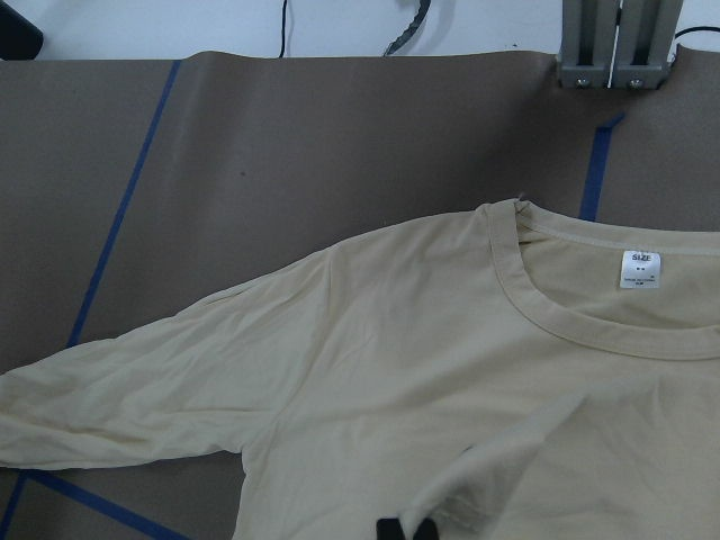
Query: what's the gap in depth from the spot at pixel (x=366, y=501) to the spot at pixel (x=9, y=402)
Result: Approx. 12.4 centimeters
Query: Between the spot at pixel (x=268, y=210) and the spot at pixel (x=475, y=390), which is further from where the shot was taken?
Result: The spot at pixel (x=268, y=210)
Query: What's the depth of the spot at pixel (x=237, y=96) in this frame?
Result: Approx. 47.9 centimeters
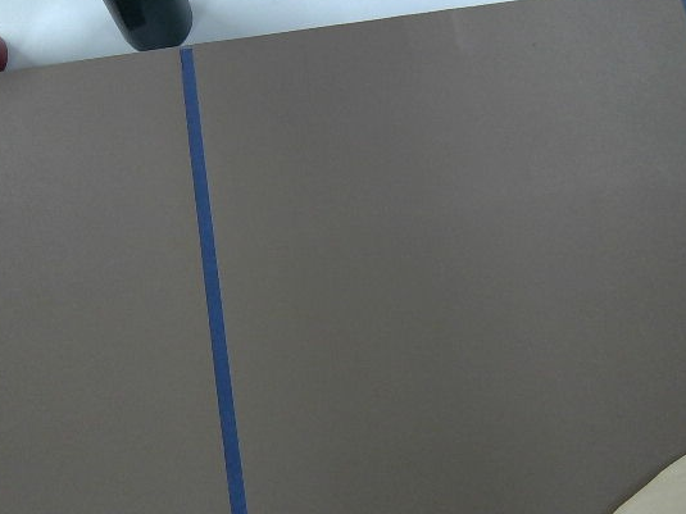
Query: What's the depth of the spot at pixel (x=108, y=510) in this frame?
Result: Approx. 38.3 centimeters
